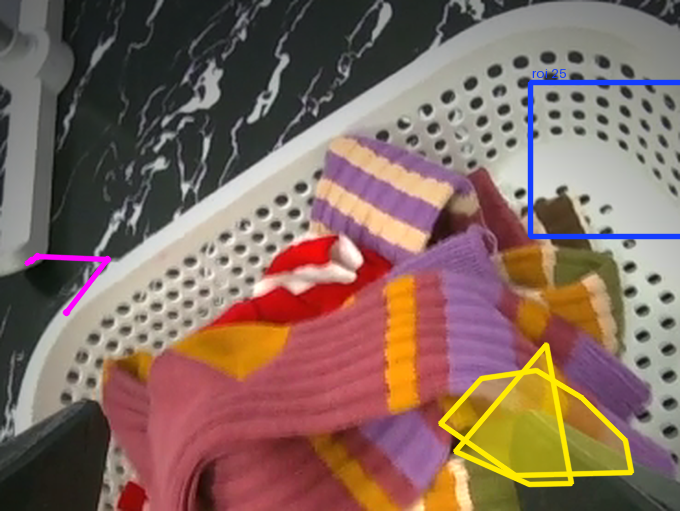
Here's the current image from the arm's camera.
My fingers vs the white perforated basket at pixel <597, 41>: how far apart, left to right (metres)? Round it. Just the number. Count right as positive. +0.12
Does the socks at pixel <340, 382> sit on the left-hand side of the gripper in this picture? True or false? False
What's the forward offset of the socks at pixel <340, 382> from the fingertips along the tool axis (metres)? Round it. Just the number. 0.06
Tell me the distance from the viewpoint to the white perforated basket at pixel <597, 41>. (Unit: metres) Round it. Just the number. 0.30
